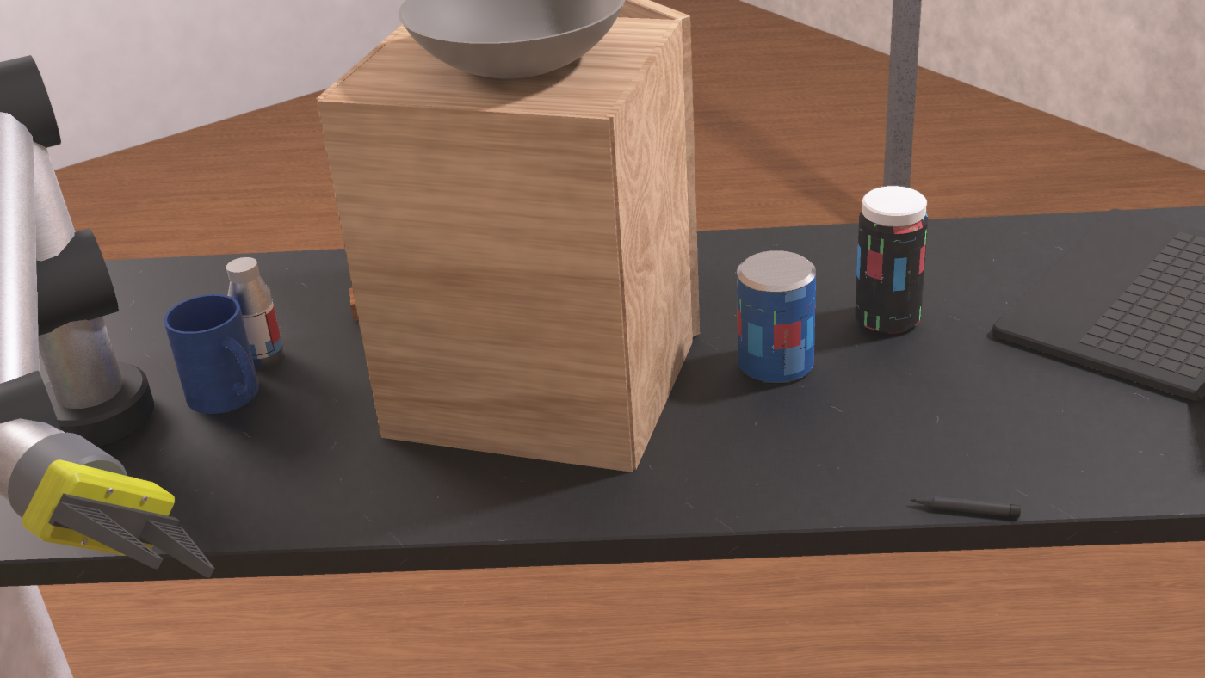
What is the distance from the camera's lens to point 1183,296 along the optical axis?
4.506 feet

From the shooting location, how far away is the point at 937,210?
3.545 metres

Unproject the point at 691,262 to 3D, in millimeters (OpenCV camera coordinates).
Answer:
(88, -75, 1341)

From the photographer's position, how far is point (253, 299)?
134.9cm

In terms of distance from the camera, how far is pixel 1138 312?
1.354 m

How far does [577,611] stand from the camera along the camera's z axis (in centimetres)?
239.2

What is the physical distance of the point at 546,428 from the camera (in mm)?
1215

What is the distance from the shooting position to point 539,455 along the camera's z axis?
1.235 m

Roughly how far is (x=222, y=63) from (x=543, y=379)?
3.425 m

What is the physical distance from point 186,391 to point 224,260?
0.304m

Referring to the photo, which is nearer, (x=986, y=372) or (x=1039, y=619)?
(x=986, y=372)

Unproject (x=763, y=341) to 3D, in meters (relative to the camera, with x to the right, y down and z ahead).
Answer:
(0.152, 0.002, 1.285)

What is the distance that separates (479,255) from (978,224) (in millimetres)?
676

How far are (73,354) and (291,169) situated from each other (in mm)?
2829

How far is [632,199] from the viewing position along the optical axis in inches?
43.63

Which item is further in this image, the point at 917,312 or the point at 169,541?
the point at 917,312

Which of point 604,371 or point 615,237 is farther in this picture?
point 604,371
